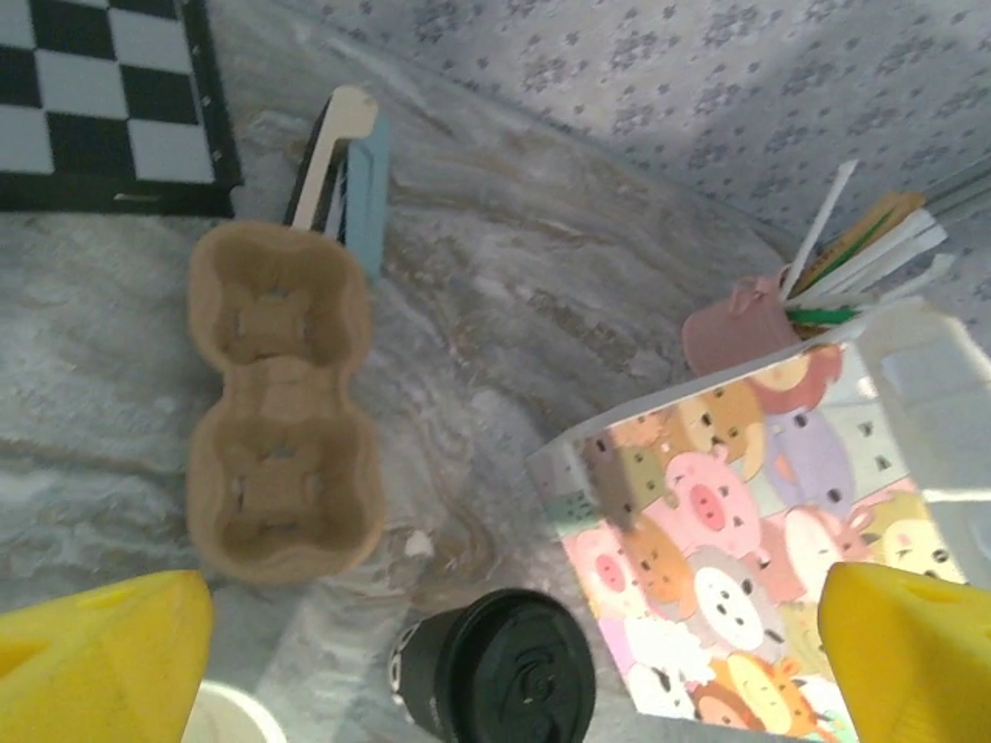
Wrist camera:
(1) How far from the tips of my gripper is the brown moulded-pulp cup carrier seen at [284, 479]? Answer in a sentence.
Solution: The gap between the jaw tips and the brown moulded-pulp cup carrier seen at [284, 479] is about 31.1 cm.
